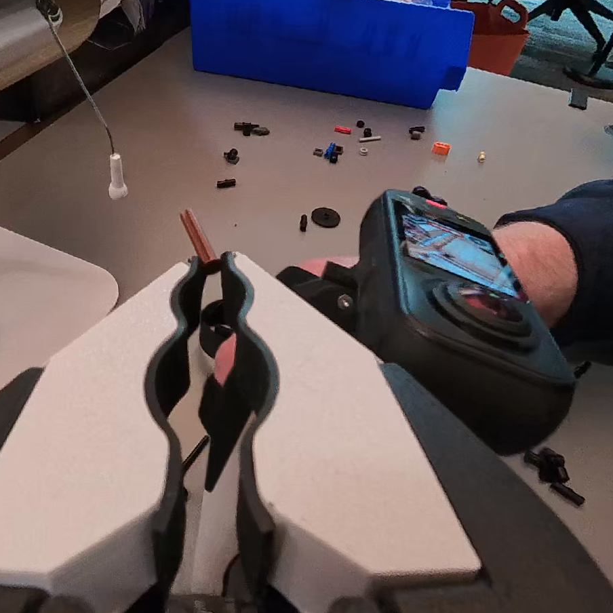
Query: please estimate depth for the surface at (x=3, y=254)
Use cm. Reply in plain English.
Result: The surface at (x=3, y=254) sits about 35.4 cm away.
Query: Find the distance between the surface at (x=314, y=439) and the camera. Use cm. Reply in plain English.
Result: That's 8.1 cm.
Query: Please report the distance between the lens and the surface at (x=352, y=94). Use cm. Reply in plain English.
Result: About 62.0 cm.
Query: camera to the surface at (x=101, y=328) distance pls
Use cm. Reply in plain English.
Result: It's roughly 9.9 cm from the lens.
Query: Which of these is closer to the viewer: the surface at (x=64, y=425) or the surface at (x=471, y=165)? Reply in plain English.
Result: The nearer one is the surface at (x=64, y=425).
Query: Could you estimate how far the surface at (x=32, y=67) is from the camera? Use cm. Reply in plain English.
Result: 24.1 cm, roughly.
Query: distance from the surface at (x=314, y=439) to the surface at (x=64, y=425)? Use cm. Reply in plain English.
Result: I'd say 3.8 cm.
